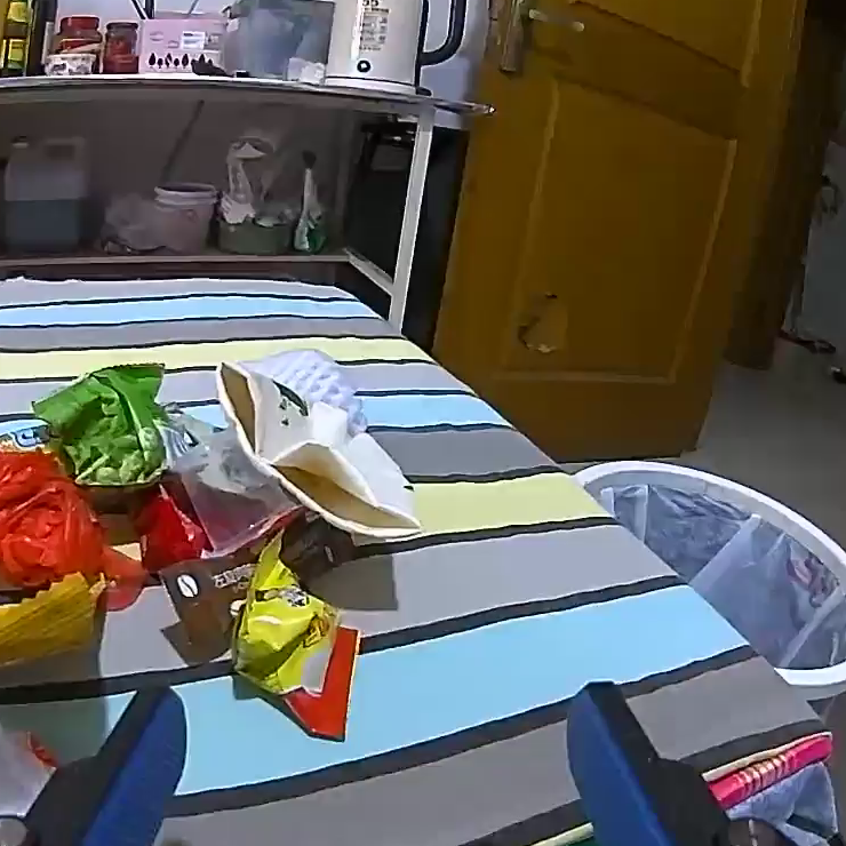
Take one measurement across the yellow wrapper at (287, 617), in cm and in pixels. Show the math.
True size ~ 2.9 cm
Edge pixels: (242, 605), (335, 631)
Size in the image = sqrt((335 - 242)**2 + (631 - 605)**2) = 97 px
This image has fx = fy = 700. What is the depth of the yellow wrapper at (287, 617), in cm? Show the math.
Distance from the camera = focal length * true size / size in the image = 700 * 2.9 / 97 = 20.9 cm
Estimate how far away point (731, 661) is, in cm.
26.1
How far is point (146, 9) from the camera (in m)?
0.913
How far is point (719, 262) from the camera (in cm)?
142.5
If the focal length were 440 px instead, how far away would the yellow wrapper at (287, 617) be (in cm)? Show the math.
Distance from the camera = focal length * true size / size in the image = 440 * 2.9 / 97 = 13.2 cm
